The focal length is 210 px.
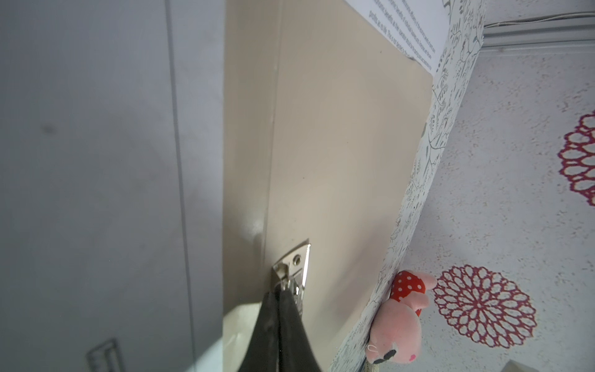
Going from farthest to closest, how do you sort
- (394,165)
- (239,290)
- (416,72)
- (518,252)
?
(518,252), (394,165), (416,72), (239,290)

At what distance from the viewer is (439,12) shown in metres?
0.166

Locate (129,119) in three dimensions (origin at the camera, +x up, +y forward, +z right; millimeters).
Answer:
(13, 44, -32)

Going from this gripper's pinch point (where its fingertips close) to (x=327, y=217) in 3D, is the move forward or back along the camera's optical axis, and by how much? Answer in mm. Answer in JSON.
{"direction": "forward", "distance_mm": 27}

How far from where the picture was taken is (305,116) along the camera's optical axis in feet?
0.271

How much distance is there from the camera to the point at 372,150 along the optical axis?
5.60 inches

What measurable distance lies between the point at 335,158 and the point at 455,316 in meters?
0.654

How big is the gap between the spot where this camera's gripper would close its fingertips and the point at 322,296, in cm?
7.4

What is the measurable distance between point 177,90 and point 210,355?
3.62 inches

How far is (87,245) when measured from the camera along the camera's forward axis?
45mm

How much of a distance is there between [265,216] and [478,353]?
72.0 cm

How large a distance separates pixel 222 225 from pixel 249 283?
34 millimetres

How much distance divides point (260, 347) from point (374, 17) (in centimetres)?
13.6

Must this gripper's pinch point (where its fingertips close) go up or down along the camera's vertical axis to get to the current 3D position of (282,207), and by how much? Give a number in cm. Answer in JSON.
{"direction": "up", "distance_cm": 4.2}

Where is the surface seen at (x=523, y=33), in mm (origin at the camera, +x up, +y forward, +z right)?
(265, 393, 461)

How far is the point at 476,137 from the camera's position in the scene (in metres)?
0.465

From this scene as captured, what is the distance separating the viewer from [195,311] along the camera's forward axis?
2.78 inches

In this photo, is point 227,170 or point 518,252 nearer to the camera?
point 227,170

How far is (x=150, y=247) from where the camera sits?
2.11 inches

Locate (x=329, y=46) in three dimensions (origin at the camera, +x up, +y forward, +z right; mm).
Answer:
(51, 81, 20)

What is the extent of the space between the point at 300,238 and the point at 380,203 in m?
0.126

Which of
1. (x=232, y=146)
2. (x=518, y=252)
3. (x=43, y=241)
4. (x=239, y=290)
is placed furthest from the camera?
(x=518, y=252)

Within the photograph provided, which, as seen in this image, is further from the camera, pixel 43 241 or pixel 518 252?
pixel 518 252

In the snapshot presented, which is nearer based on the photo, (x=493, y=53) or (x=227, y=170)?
(x=227, y=170)

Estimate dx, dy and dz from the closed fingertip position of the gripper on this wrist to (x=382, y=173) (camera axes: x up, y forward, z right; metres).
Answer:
(0.060, 0.080, 0.086)

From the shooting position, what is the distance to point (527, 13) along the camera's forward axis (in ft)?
1.214

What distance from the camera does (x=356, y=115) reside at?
112 mm
